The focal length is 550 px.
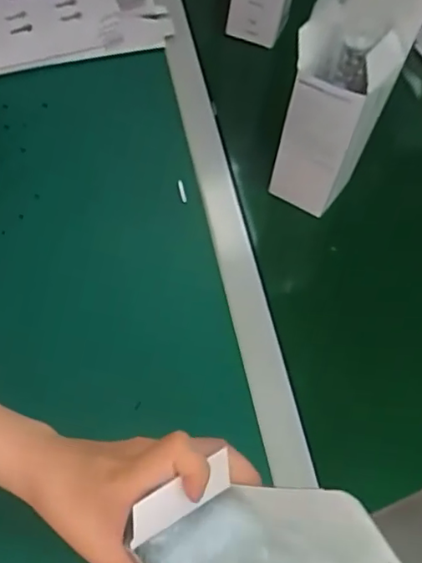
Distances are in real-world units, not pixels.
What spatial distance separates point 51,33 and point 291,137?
15.38 inches

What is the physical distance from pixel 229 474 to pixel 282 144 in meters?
0.457

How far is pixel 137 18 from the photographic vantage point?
0.863 m

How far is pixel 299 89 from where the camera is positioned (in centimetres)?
60.4

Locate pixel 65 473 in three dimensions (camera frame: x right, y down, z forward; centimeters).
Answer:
(-8.1, 10.6, 27.8)

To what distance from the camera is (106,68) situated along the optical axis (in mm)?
808

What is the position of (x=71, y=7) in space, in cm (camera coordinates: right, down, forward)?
(-20.5, -36.9, 83.3)

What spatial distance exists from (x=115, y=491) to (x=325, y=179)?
1.597ft

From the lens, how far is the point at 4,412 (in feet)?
1.054

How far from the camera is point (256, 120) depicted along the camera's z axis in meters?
0.977

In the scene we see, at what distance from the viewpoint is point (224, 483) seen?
0.941 feet

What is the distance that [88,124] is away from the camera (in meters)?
0.733

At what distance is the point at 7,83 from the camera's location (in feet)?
2.550

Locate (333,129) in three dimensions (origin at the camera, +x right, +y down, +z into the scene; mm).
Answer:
(117, -144, 620)

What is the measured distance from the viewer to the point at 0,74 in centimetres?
77.4

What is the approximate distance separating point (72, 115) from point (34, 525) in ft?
1.697

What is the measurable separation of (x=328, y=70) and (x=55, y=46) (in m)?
0.398

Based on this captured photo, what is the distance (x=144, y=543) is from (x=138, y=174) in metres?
0.517
